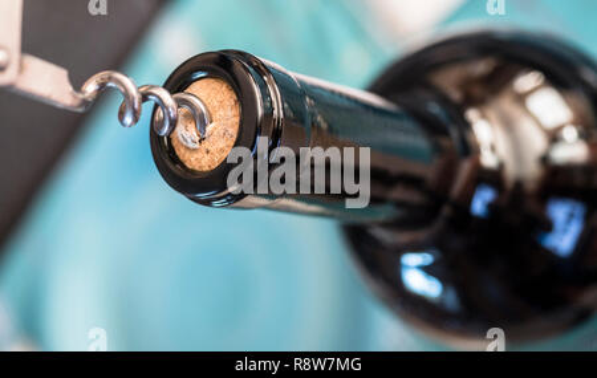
Teleop here, how wide is the bottle mouth at column 226, row 129 so I can set the jaws? Round it.
3 cm.
